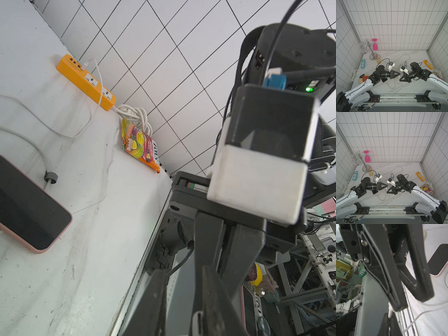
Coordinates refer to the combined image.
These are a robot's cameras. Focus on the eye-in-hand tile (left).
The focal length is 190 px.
How far ahead, along the approach direction, is the phone at 6,200 from the gripper fingers, in mm?
About 158 mm.
left or right for the phone at 6,200
I'd say left.
